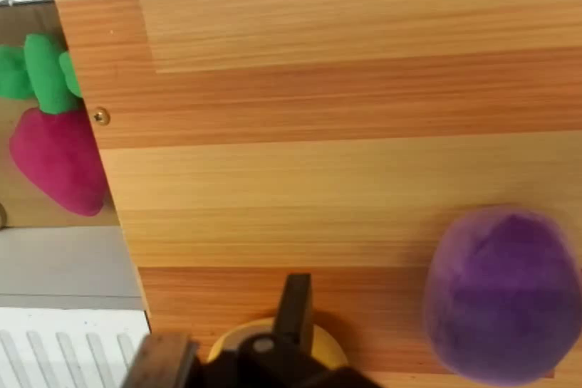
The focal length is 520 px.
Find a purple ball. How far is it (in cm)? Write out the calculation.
Pixel: (503, 303)
Opposite edges: (503, 207), (503, 385)
Span in the image = 385 − 207 = 178 px
Physical span ≈ 6.9 cm
Distance from the camera = focal length × physical span ÷ span in the image = 520 × 6.9 ÷ 178 = 20.2 cm
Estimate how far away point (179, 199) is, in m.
0.24
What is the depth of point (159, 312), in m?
0.27
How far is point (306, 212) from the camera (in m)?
0.23
